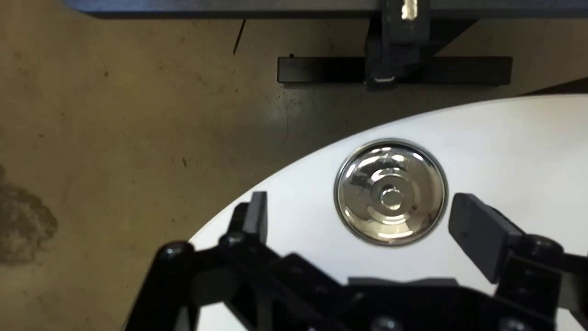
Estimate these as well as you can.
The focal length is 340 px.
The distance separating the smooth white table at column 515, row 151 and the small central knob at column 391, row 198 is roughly 10.3 cm.
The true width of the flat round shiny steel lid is 8.9 cm.
